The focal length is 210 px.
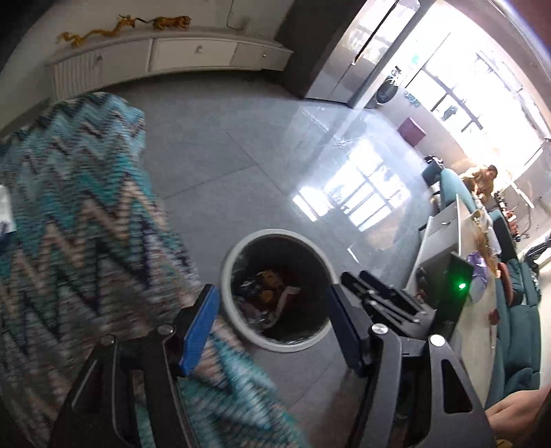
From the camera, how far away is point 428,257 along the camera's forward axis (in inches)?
31.50

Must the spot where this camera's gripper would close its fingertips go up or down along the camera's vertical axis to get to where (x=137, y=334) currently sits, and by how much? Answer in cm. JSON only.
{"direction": "down", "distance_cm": 2.9}

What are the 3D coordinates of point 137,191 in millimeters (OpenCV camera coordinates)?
(-114, -35, 150)

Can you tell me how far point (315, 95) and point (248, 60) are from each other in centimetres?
70.7

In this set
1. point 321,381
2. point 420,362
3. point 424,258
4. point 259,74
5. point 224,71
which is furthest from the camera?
point 259,74

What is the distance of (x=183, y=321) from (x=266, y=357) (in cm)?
57.2

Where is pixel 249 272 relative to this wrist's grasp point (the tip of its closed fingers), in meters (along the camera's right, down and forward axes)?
(-0.053, 0.058, 0.352)

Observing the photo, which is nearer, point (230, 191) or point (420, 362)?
point (420, 362)

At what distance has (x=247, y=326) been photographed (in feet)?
1.078

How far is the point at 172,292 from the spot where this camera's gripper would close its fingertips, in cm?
6.6

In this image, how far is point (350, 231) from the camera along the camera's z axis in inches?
37.41

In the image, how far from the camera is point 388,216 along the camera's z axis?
3.894 ft

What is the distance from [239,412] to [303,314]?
15.53 inches

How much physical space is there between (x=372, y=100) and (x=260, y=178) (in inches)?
107.19

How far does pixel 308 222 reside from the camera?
86.5cm

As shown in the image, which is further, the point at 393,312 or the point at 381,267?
the point at 381,267

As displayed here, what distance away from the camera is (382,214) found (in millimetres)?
1162

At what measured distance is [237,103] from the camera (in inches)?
45.13

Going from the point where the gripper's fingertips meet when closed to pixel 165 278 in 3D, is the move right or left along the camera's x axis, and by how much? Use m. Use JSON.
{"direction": "left", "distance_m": 0.071}

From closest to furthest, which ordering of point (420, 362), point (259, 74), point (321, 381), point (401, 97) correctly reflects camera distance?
1. point (420, 362)
2. point (321, 381)
3. point (259, 74)
4. point (401, 97)

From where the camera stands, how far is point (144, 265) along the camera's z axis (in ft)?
0.401

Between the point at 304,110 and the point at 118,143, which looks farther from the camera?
the point at 304,110

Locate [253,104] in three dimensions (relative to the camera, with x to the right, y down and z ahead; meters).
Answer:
(-0.127, -0.839, 1.211)

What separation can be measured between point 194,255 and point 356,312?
59.5 cm

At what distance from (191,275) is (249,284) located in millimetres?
359

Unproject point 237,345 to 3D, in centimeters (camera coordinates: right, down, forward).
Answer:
(-2.7, 8.7, 14.4)

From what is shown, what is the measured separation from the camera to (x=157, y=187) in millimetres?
665
